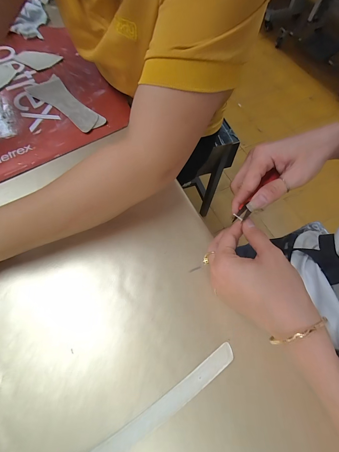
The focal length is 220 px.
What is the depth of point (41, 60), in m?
0.451
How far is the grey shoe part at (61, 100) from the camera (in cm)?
39.7
